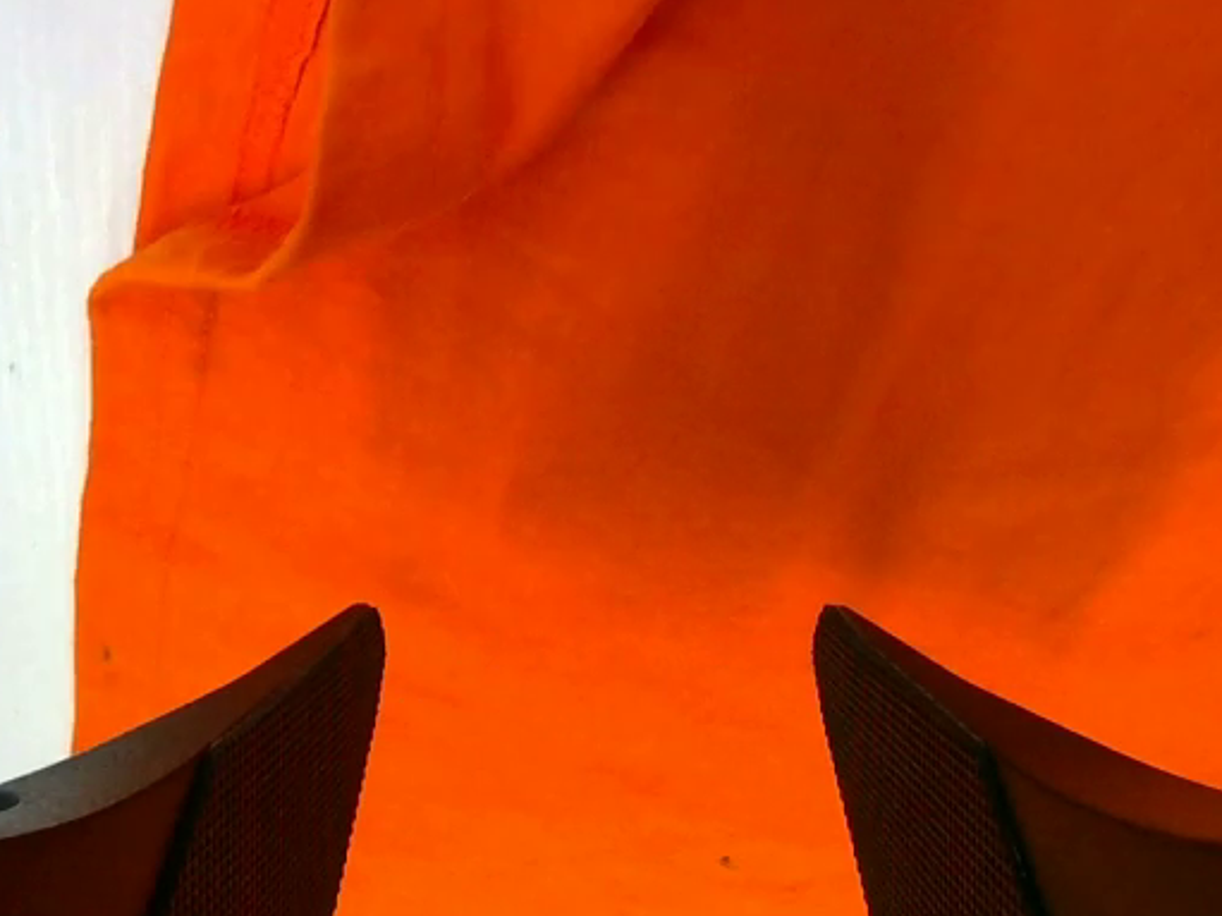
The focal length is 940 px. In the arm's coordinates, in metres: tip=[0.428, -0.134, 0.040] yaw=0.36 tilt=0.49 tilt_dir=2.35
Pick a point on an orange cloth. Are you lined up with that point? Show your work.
Orange cloth: pixel (601, 307)
Going straight down, the gripper lands at: (624, 563)
Gap right in the picture: about -0.004 m
Gap up in the picture: about 0.046 m
Picture right, in the arm's axes = (cos(yaw), sin(yaw)) = (cos(0.36), sin(0.36)) = (0.936, 0.352)
Picture up, in the arm's axes = (-sin(yaw), cos(yaw)) = (-0.352, 0.936)
Move = gap right * picture right + gap up * picture up = -0.004 * (0.936, 0.352) + 0.046 * (-0.352, 0.936) = (-0.020, 0.042) m
Goal = tip + move = (0.428, -0.134) + (-0.020, 0.042) = (0.408, -0.092) m
Distance to move = sqrt((-0.020)^2 + 0.042^2) = 0.047 m
Lined up (within 0.02 m)? 0.047 >= 0.02, so no
